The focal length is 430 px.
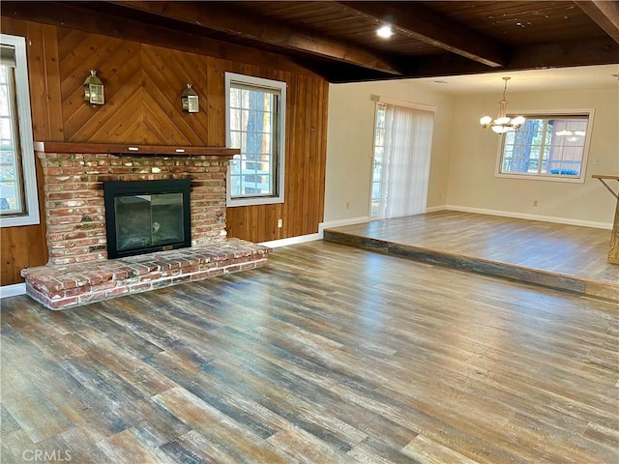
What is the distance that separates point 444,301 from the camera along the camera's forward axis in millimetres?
4180

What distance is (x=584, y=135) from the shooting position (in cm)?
822

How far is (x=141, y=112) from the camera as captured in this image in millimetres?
4496

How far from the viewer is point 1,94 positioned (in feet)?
12.2

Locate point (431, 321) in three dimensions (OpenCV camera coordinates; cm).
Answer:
(104, 76, 366)

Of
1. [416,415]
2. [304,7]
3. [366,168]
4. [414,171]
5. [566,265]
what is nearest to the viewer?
[416,415]

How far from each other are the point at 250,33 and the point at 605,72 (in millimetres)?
5344

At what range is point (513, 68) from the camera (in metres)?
4.86

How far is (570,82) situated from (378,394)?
7136mm

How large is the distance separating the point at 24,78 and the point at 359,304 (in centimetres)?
354

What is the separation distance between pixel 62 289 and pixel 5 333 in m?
0.53

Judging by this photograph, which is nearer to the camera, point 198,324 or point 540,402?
point 540,402

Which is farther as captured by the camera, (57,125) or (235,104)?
(235,104)

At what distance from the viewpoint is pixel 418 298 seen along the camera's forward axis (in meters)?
4.23

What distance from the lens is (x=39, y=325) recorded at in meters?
3.32

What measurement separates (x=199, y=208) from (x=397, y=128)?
4.52 m

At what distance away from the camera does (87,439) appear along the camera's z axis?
6.81 ft

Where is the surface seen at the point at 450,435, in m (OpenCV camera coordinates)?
(0.71, 1.03, 2.19)

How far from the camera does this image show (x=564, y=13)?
3.59 metres

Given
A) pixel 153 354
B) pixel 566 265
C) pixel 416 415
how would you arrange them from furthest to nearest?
pixel 566 265 → pixel 153 354 → pixel 416 415

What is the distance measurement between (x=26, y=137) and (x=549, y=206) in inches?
347

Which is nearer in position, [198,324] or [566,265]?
[198,324]

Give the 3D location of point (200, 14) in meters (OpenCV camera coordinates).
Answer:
(-0.93, -1.86, 3.69)
